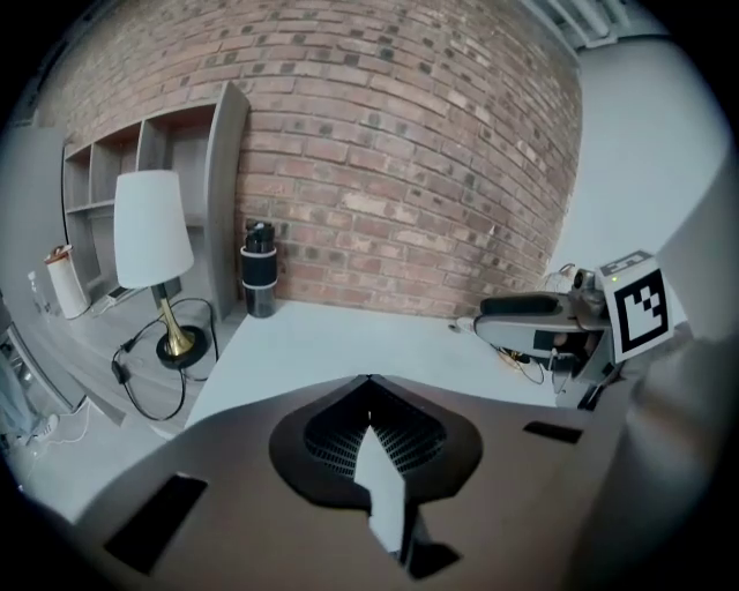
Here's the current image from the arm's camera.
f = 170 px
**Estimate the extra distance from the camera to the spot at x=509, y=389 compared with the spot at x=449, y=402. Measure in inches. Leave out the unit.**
13.3

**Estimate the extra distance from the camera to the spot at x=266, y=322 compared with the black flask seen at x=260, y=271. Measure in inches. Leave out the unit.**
2.3

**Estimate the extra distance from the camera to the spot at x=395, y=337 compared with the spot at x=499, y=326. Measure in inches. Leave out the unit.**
15.5

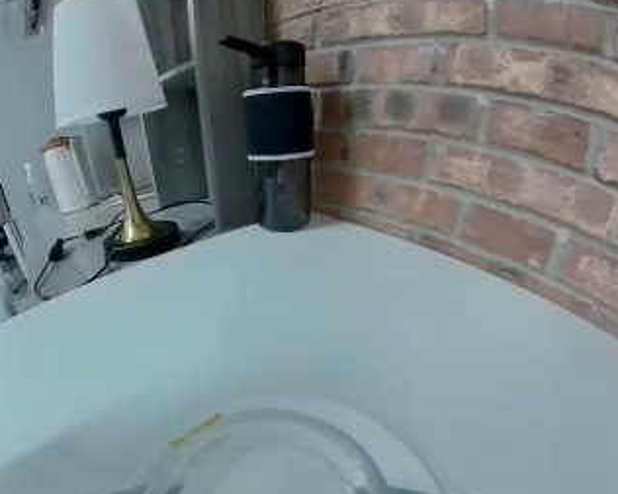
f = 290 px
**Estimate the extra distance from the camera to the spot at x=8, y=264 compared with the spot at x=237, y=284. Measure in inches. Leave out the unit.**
70.7

